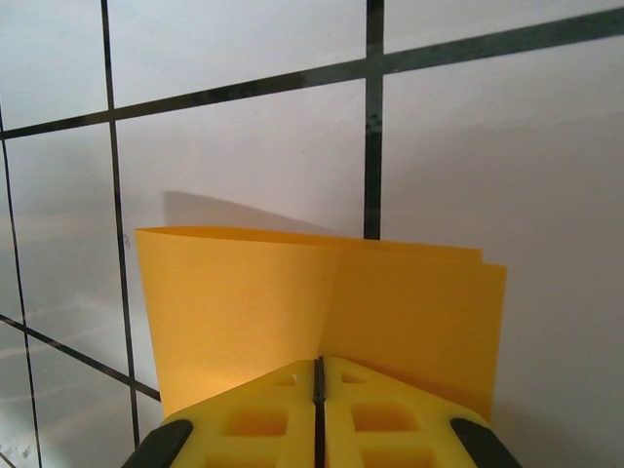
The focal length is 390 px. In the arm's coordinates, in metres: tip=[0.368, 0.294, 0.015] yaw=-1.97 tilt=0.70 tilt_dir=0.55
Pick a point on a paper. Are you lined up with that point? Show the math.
Paper: at (246, 302)
Spot straight below the gripper: (326, 376)
Error right in the image ≈ -0.021 m
Error up in the image ≈ 0.017 m
Image right, in the arm's axes = (cos(yaw), sin(yaw)) = (cos(-1.97), sin(-1.97)) = (-0.389, -0.921)
Image up, in the arm's axes = (-sin(yaw), cos(yaw)) = (0.921, -0.389)
Move = error right × image right + error up × image up = -0.021 × (-0.389, -0.921) + 0.017 × (0.921, -0.389) = (0.024, 0.013) m
Goal = tip + move = (0.368, 0.294) + (0.024, 0.013) = (0.392, 0.307) m
Distance to move = √(0.024² + 0.013²) = 0.027 m
Lined up (within 0.02 m)? 0.027 ≥ 0.02, so no
